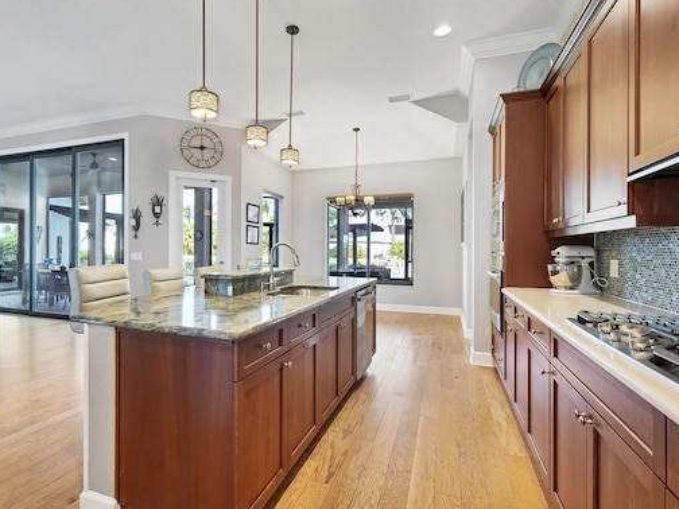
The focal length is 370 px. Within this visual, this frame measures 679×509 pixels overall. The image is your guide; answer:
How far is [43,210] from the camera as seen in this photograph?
5.94 metres

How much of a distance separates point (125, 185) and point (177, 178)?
0.72m

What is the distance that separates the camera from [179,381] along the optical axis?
1.40m

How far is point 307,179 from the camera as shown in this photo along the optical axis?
7809 millimetres

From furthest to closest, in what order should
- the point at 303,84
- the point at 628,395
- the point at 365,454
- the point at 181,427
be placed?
the point at 303,84, the point at 365,454, the point at 181,427, the point at 628,395

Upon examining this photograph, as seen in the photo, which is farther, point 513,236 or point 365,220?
point 365,220

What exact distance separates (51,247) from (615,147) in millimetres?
7303

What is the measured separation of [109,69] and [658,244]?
17.2 feet

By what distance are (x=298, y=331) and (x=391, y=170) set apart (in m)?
5.96

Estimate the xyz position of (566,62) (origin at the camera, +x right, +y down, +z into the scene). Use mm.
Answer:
(1355, -1156, 2376)

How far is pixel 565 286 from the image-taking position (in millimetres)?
2638

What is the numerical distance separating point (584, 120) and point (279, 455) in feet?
7.67

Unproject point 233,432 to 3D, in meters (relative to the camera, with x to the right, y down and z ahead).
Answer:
(-0.39, 0.65, 1.34)

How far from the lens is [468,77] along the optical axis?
4482 millimetres

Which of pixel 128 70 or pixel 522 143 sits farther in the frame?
pixel 128 70

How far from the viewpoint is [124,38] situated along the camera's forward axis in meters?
3.60

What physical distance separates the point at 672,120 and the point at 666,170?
0.86 feet

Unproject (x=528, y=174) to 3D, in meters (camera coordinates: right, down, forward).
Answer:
(1.39, -0.60, 2.90)

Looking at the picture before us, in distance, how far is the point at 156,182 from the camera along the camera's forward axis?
5.25m

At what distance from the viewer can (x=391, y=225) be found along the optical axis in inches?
293

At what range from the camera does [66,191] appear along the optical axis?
5831 millimetres

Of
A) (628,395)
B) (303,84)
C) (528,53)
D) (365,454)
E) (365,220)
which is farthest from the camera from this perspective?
(365,220)

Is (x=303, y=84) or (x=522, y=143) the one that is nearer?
(x=522, y=143)
